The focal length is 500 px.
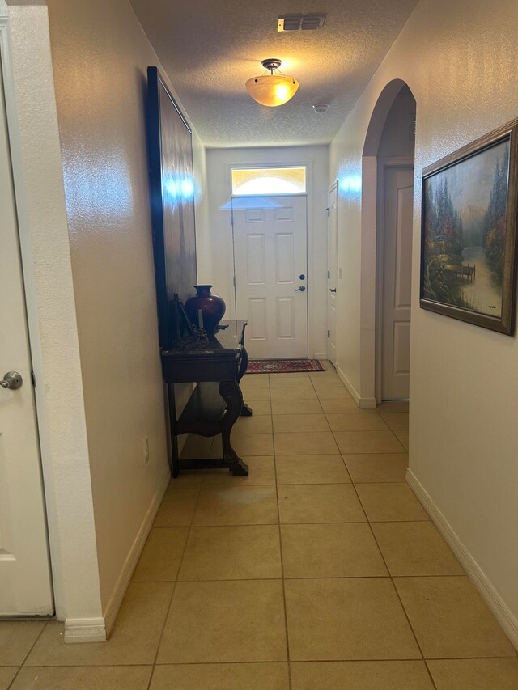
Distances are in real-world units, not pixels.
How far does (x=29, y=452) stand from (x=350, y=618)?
4.23 ft

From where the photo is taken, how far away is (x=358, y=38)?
2.84m

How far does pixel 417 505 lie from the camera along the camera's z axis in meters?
2.59

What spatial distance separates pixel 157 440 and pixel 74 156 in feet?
5.38

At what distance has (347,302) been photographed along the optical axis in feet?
15.5

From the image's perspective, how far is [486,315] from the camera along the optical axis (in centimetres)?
180

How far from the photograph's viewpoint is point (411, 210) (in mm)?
4172

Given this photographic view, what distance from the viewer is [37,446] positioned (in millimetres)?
1729

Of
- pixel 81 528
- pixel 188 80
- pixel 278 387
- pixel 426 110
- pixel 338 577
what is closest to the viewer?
pixel 81 528

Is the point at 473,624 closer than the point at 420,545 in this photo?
Yes

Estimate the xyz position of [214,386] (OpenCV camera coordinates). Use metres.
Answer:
(-0.35, 0.33, 3.94)

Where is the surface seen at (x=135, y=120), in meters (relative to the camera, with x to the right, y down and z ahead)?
(-0.60, -1.09, 2.42)

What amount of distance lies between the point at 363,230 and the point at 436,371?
200cm

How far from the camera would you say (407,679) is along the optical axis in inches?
60.4

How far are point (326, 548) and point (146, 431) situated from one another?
3.38 ft

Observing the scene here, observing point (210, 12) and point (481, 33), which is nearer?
point (481, 33)

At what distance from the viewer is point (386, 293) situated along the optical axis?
427cm

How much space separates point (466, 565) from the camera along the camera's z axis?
2.04 metres

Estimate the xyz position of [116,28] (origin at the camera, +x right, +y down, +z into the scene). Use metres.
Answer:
(-0.62, -1.37, 2.15)

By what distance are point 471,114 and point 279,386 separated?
11.2 feet

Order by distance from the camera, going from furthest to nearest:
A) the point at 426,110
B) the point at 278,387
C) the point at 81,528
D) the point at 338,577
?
the point at 278,387
the point at 426,110
the point at 338,577
the point at 81,528

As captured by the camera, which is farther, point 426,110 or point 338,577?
point 426,110

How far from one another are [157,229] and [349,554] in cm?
190
